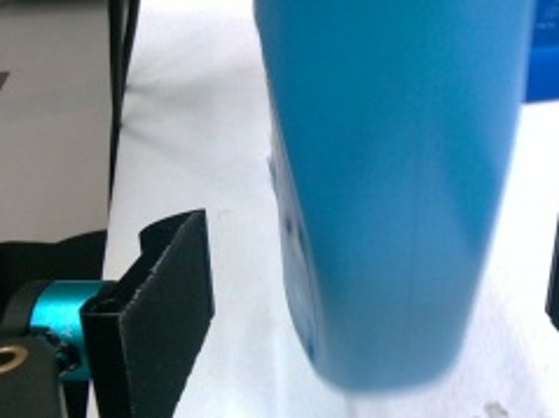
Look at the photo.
nearer item, the spot at <134, 124> vs the spot at <40, 183> = spot at <134, 124>
true distance the spot at <40, 183> to the spot at <181, 351> (cm) = 135.5
spatial distance the spot at <539, 211> to the spot at <176, 89> (cm) = 25.1
Distance (the spot at <284, 384>, the spot at <134, 124>) (cm) = 20.4
